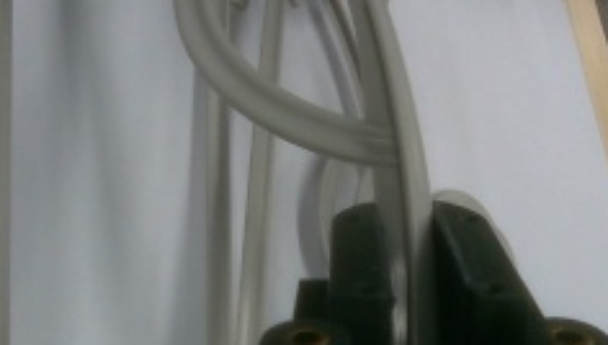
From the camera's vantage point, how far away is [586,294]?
36.3cm

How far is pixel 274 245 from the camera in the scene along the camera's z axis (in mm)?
263

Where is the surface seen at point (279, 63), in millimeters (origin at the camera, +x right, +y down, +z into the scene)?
(-12, -56, 297)

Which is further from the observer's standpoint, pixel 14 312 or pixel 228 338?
pixel 228 338

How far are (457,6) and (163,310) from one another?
0.301m

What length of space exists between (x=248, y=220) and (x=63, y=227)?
0.253 ft

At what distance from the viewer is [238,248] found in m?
0.254

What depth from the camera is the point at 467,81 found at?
1.249 ft

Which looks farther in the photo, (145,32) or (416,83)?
(416,83)

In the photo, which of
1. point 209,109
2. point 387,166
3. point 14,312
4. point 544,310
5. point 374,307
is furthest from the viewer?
point 544,310

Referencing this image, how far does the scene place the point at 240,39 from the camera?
0.295 meters

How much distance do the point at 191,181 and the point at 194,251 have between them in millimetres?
32

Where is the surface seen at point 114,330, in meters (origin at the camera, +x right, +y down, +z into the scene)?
(-0.072, 0.061, 0.216)

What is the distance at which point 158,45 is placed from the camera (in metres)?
0.273

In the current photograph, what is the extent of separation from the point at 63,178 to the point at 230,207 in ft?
0.229

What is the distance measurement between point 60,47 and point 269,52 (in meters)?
0.097

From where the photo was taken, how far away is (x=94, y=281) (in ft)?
0.722

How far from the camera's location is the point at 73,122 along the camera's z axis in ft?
0.787

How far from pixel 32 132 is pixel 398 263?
187 millimetres

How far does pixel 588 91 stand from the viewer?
0.460 meters

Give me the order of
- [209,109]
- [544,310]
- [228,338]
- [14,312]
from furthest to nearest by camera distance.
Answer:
1. [544,310]
2. [209,109]
3. [228,338]
4. [14,312]

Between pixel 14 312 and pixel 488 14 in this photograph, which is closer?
pixel 14 312

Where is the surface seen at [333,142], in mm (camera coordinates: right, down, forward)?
(5, -5, 99)
